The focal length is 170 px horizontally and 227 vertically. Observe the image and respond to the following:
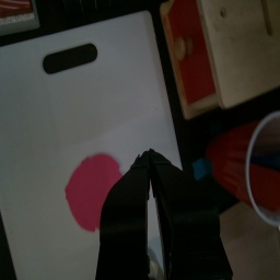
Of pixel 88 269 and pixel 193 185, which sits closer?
pixel 193 185

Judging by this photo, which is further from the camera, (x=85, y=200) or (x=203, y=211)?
(x=85, y=200)

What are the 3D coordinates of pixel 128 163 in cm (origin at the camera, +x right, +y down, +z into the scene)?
(-1.7, 2.9, 28.4)

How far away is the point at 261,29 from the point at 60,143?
0.993 ft

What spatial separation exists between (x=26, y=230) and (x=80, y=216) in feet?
0.255

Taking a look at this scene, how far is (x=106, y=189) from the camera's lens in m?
0.276

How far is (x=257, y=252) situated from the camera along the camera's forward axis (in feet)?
1.038

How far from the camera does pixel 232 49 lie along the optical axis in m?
0.207

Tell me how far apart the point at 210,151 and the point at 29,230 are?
0.303 metres

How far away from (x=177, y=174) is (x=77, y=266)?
0.797 feet

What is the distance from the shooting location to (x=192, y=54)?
0.815ft

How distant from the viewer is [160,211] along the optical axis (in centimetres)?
11.3

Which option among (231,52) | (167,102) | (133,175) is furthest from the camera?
(167,102)

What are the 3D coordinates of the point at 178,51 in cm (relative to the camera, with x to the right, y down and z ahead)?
(5.9, -9.9, 25.3)

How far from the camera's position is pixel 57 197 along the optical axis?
26.3 cm

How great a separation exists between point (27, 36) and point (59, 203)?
197 millimetres

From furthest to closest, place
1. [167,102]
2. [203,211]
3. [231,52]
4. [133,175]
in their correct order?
[167,102], [231,52], [133,175], [203,211]

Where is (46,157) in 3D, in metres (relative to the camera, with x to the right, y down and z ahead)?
(-0.142, 0.019, 0.261)

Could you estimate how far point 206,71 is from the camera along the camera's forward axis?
0.227 meters

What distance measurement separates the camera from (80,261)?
265mm

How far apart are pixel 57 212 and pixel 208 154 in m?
0.258

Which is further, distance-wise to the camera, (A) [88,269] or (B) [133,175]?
(A) [88,269]

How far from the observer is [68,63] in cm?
27.0
